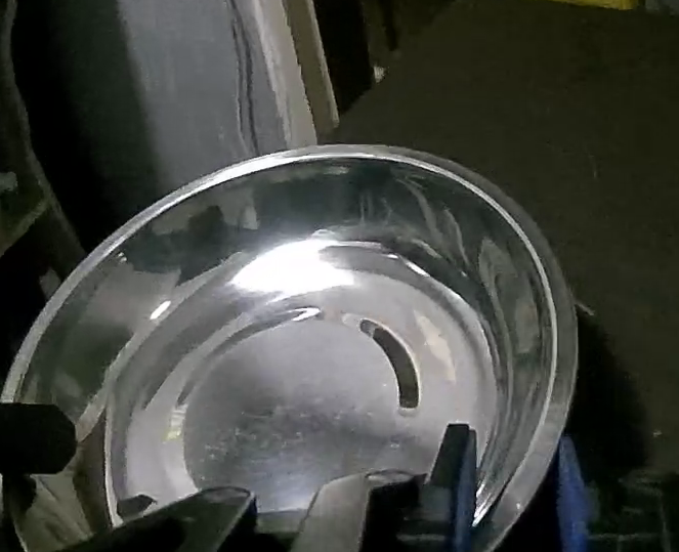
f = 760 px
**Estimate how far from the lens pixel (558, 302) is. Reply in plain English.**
Around 16.9 cm.

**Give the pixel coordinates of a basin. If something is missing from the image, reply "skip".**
(300, 350)

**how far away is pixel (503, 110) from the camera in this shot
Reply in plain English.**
Pixel (503, 110) sits about 34.4 cm away.

